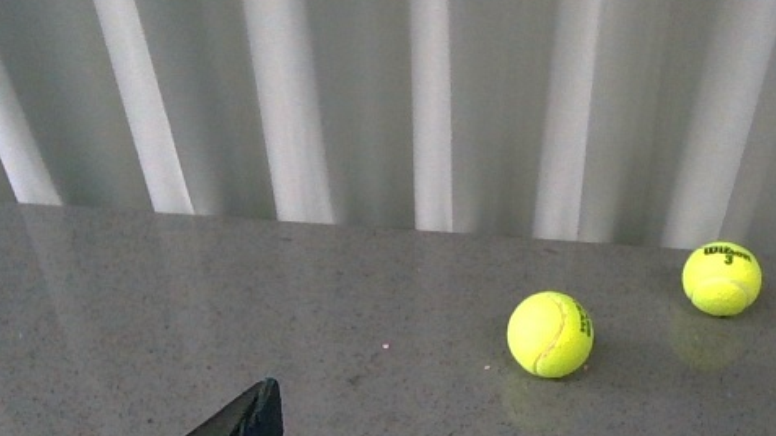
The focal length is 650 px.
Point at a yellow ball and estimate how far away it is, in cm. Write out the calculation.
Pixel: (723, 270)
Opposite edges: (682, 279), (760, 279)
Size in the image = 760 − 682 = 78 px
Physical size ≈ 6.8 cm
Depth = focal length × physical size / size in the image = 650 × 6.8 / 78 = 56.7 cm
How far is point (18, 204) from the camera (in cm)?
72.9
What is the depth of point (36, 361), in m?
0.505
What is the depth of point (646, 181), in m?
0.698
